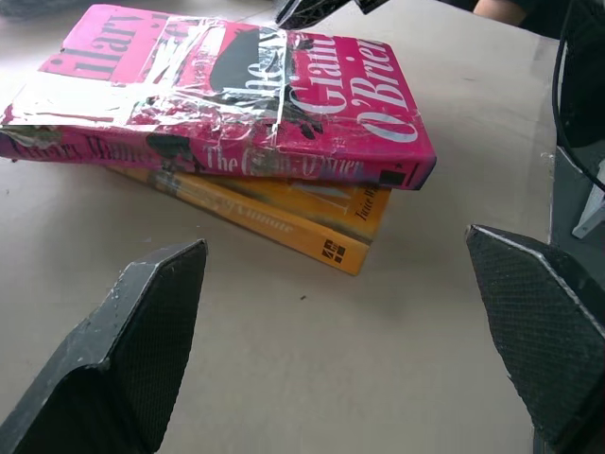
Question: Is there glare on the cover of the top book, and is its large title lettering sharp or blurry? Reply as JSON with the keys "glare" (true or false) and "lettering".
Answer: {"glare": true, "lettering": "blurry"}

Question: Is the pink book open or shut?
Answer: Shut

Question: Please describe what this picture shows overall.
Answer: Two books are stacked on a pale, flat surface, with a worn pink one lying on top of a yellow-orange one. Two dark gripper fingers reach in from the left and right sides. A cable and part of a person's arm can be seen near the upper right.

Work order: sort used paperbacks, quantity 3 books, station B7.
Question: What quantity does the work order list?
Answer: The work order lists a quantity of 3 books.

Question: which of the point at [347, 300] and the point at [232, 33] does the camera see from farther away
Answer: point at [232, 33]

